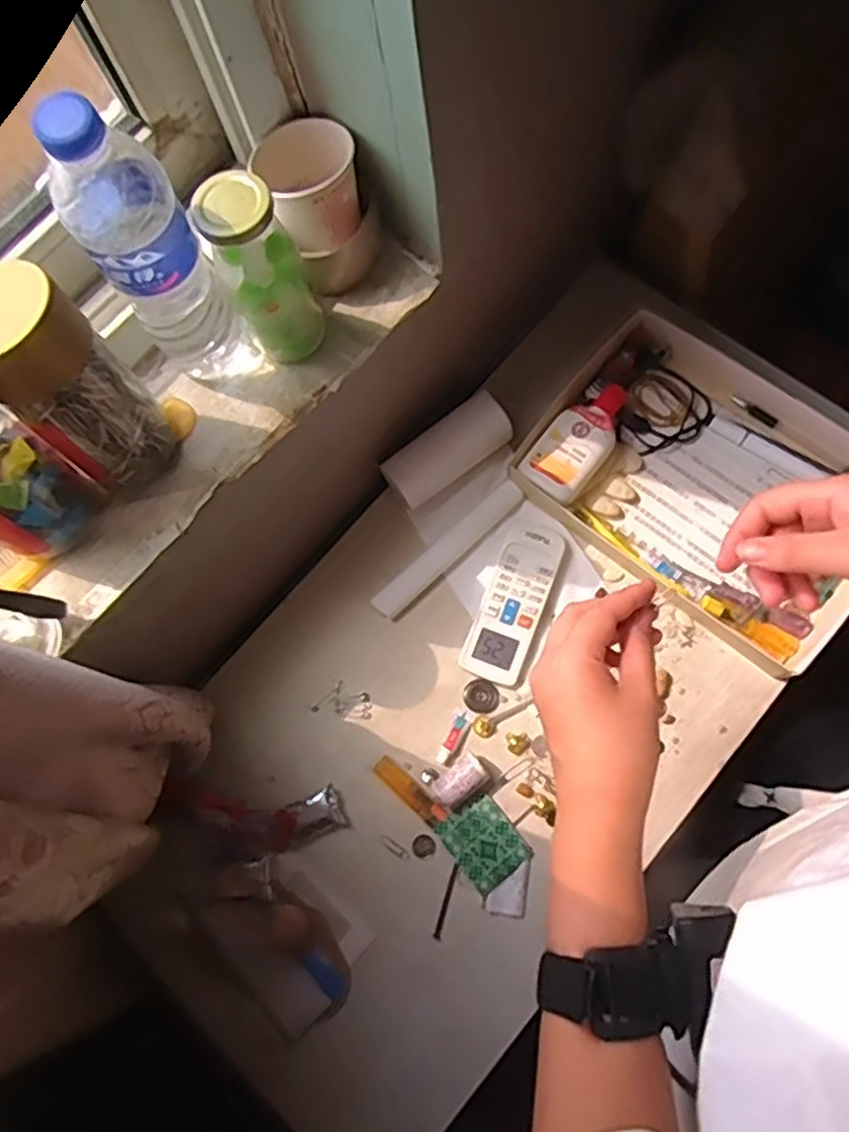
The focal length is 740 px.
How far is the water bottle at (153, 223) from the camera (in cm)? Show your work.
Opposite edges: (57, 92), (212, 384)
Real span ≈ 20.6 cm
Apparent span = sqrt((212 - 57)^2 + (384 - 92)^2) = 331 px
Distance from the camera = focal length * real span / apparent span = 740 * 20.6 / 331 = 46.1 cm
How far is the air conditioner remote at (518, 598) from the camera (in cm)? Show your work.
Opposite edges: (542, 528), (485, 679)
Real span ≈ 15.0 cm
Apparent span = sqrt((542 - 485)^2 + (679 - 528)^2) = 161 px
Distance from the camera = focal length * real span / apparent span = 740 * 15.0 / 161 = 68.9 cm
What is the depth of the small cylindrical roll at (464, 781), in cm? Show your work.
Opposite edges: (438, 803), (483, 761)
Real span ≈ 5.2 cm
Apparent span = sqrt((483 - 438)^2 + (803 - 761)^2) = 62 px
Distance from the camera = focal length * real span / apparent span = 740 * 5.2 / 62 = 62.1 cm
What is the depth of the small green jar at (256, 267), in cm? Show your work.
Opposite edges: (214, 174), (306, 360)
Real span ≈ 13.9 cm
Apparent span = sqrt((306 - 214)^2 + (360 - 174)^2) = 208 px
Distance from the camera = focal length * real span / apparent span = 740 * 13.9 / 208 = 49.5 cm
